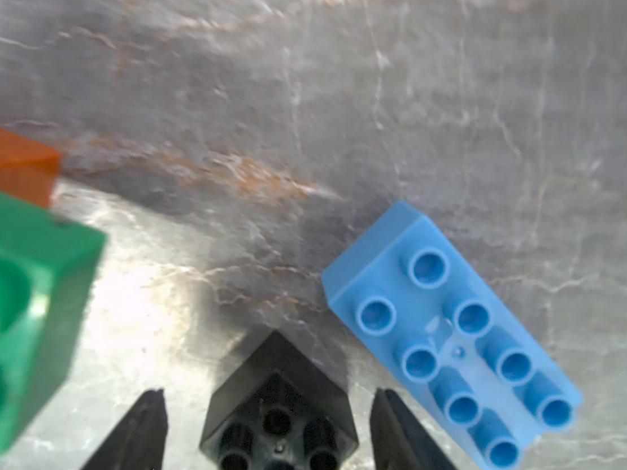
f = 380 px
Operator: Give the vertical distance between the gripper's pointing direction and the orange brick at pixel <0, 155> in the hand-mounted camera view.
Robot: Up by 5.7 cm
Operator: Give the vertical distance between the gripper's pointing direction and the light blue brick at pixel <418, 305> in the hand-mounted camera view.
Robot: Up by 2.4 cm
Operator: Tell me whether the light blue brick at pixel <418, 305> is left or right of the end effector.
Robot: Right
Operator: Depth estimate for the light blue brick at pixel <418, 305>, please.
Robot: About 9.4 cm
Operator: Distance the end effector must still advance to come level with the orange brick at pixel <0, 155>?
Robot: About 1.9 cm
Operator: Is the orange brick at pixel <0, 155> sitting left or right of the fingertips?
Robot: Left
